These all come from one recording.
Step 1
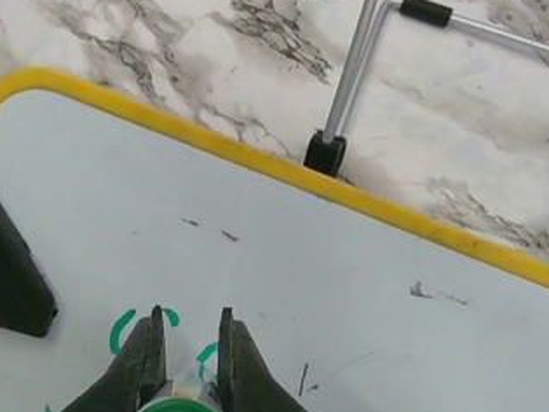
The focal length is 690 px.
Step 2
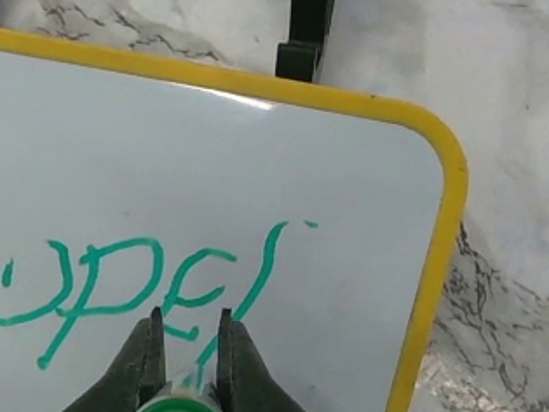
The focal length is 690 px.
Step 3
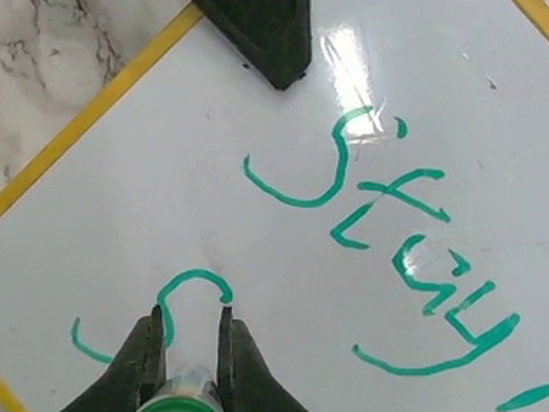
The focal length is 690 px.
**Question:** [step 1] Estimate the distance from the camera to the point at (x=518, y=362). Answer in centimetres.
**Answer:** 18.5 centimeters.

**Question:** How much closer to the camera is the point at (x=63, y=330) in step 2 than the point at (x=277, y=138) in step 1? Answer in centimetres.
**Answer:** 15.8 centimeters.

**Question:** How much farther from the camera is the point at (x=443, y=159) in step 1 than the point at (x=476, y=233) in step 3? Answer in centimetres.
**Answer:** 13.8 centimeters.

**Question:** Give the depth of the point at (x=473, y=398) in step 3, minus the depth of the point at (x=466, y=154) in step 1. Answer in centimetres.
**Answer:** -14.0 centimeters.

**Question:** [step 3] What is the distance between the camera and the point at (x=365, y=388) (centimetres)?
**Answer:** 20.8 centimeters.

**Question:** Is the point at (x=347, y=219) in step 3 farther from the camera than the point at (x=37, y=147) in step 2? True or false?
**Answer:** True.

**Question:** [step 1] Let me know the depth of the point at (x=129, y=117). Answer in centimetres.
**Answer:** 18.3 centimeters.

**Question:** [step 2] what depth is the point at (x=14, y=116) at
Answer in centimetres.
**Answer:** 17.4 centimeters.

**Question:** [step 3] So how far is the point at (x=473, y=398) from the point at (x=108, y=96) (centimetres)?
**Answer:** 14.5 centimeters.

